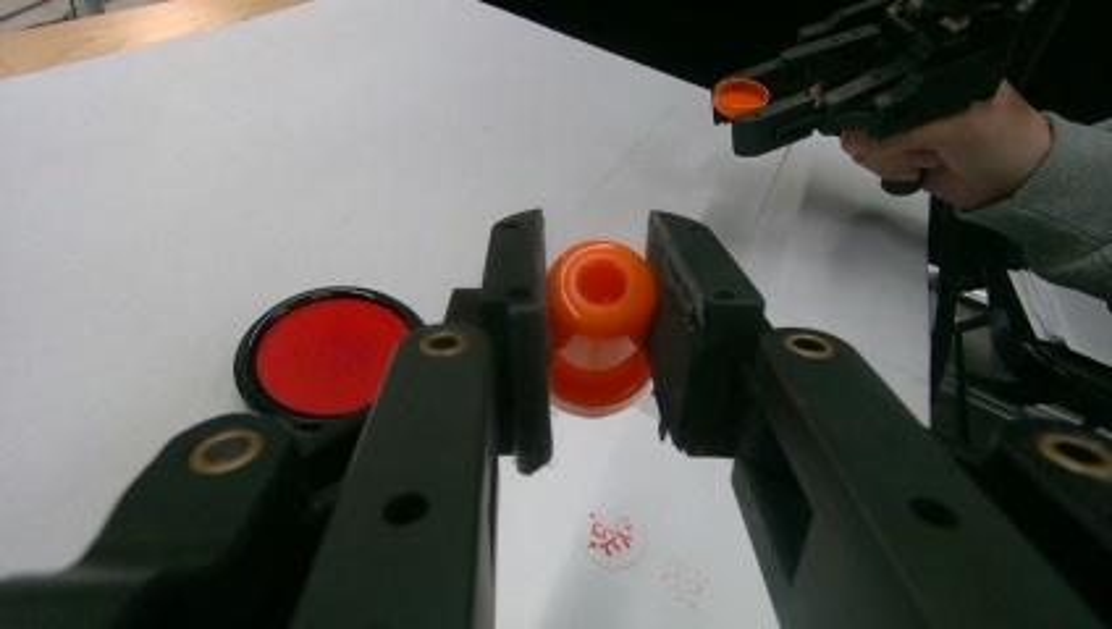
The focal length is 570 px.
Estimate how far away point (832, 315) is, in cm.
30.0
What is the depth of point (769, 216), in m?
0.359
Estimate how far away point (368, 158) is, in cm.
31.7
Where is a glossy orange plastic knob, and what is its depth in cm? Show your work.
Location: (599, 276)
Edge pixels: (601, 242), (601, 415)
Size in the image = 415 - 242 = 173 px
True size: about 3.2 cm
Depth = focal length * true size / size in the image = 570 * 3.2 / 173 = 10.5 cm
